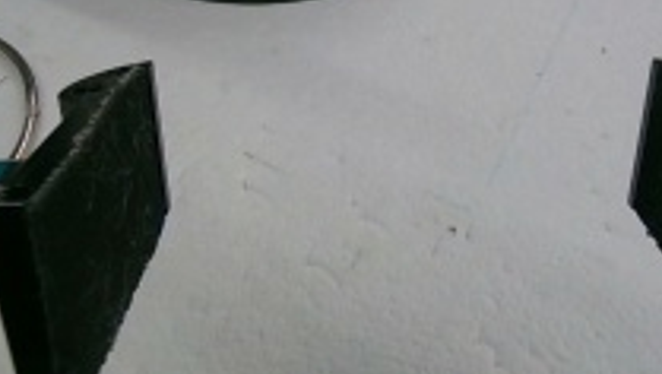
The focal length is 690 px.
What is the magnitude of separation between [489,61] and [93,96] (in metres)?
0.153

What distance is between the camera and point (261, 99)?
0.209 meters

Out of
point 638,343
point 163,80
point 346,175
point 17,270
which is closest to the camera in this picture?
point 17,270

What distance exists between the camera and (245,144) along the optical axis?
0.199 metres

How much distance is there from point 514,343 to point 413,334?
24 mm

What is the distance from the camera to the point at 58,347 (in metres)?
0.078

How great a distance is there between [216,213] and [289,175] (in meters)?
0.023

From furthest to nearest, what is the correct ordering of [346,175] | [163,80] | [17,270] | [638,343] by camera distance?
[163,80], [346,175], [638,343], [17,270]

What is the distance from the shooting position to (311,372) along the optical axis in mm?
161

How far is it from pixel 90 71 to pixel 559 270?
151 mm

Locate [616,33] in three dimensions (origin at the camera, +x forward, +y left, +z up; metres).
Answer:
(0.227, -0.096, 0.052)

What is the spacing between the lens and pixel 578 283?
0.174 meters

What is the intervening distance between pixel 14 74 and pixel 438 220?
0.139 m

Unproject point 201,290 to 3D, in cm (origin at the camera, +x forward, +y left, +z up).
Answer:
(17.3, 3.2, -2.5)

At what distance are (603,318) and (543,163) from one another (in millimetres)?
48

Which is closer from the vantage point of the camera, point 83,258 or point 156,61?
point 83,258

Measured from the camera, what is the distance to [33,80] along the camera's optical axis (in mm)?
213

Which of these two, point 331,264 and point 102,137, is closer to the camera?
point 102,137

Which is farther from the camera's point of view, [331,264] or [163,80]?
[163,80]

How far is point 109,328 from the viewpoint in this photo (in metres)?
0.090

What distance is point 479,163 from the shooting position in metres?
0.195

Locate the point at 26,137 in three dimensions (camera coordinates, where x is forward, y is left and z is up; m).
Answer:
(0.199, 0.087, 0.014)

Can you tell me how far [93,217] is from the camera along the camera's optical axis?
0.086 metres
